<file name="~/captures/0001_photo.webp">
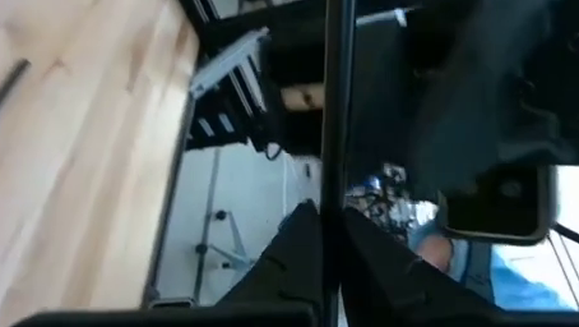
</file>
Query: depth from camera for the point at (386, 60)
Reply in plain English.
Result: The scene depth at the point at (386, 60) is 14.1 cm.
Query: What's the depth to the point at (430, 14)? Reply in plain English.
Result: Looking through the camera, the point at (430, 14) is about 15.4 cm away.
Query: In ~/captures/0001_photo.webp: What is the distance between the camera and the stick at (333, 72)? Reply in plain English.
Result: From where the picture was taken, the stick at (333, 72) is about 9.1 cm away.
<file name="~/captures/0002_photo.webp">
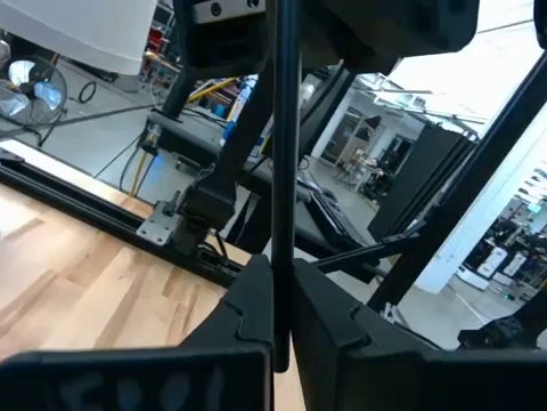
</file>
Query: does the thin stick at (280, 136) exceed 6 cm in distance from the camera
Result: Yes
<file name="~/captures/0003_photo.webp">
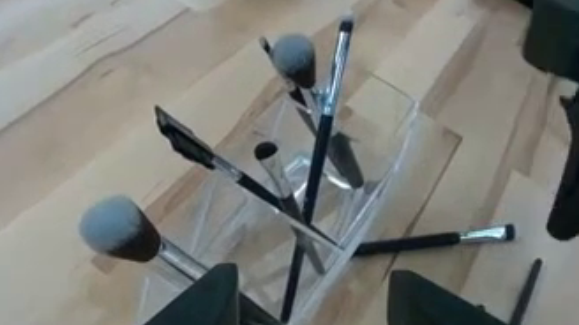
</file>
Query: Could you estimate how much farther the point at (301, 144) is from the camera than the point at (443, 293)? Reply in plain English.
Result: The distance from the camera to the point at (301, 144) exceeds that to the point at (443, 293) by 29.7 cm.
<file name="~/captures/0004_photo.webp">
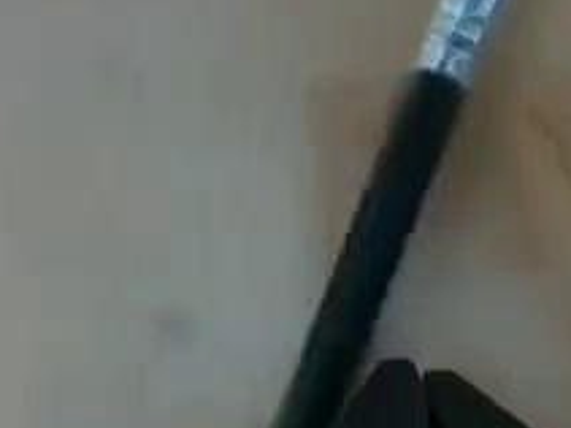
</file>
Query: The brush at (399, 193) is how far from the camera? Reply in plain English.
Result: The photo places the brush at (399, 193) at a depth of 11.5 cm.
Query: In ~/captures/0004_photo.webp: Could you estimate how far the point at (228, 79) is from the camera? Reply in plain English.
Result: The z-distance from the camera to the point at (228, 79) is 12.5 cm.
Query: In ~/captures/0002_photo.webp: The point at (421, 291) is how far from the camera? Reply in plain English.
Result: Relative to the camera, the point at (421, 291) sits at a depth of 389.8 cm.
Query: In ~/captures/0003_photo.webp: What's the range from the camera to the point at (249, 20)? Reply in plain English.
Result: The photo places the point at (249, 20) at a depth of 46.6 cm.
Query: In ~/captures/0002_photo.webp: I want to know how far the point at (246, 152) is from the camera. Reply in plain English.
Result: Seen from the camera, the point at (246, 152) lies at a depth of 57.2 cm.
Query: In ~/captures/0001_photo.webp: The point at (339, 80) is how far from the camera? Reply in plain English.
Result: The distance from the camera to the point at (339, 80) is 9.2 cm.
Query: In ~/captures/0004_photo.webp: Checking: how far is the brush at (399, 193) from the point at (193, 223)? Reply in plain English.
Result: The distance of the brush at (399, 193) from the point at (193, 223) is about 2.8 cm.
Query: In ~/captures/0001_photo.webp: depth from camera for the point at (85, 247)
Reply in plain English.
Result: The point at (85, 247) is at a depth of 33.1 cm.
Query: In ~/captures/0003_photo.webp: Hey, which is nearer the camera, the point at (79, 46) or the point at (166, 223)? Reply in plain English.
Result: When the point at (79, 46) and the point at (166, 223) are compared by distance to the camera, the closer is the point at (166, 223).
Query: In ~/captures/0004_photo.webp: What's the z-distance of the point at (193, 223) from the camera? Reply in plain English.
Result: The point at (193, 223) has a depth from the camera of 12.0 cm.
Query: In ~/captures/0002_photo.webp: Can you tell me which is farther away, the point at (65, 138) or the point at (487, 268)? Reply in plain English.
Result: Between the point at (65, 138) and the point at (487, 268), the object deeper in the scene is the point at (487, 268).
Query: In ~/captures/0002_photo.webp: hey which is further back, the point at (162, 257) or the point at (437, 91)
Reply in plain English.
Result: Of the point at (162, 257) and the point at (437, 91), the camera is farther from the point at (437, 91).
